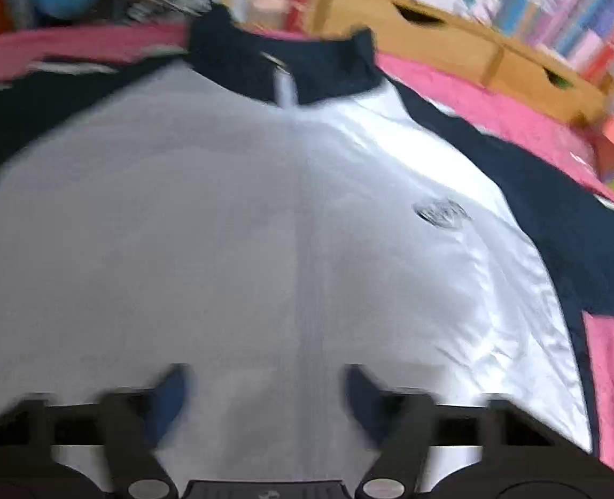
### For this image, determine the depth of the spot at (142, 176). Use cm.
22.3 cm

### Depth-wise, the spot at (250, 364) or the spot at (133, 190): which comes first?
The spot at (250, 364)

### I need the actual distance from the spot at (142, 176) to the spot at (250, 364), not the on-screen one. Use cm.
13.0 cm

### the spot at (189, 222) or the spot at (96, 345) nearer to camera
The spot at (96, 345)

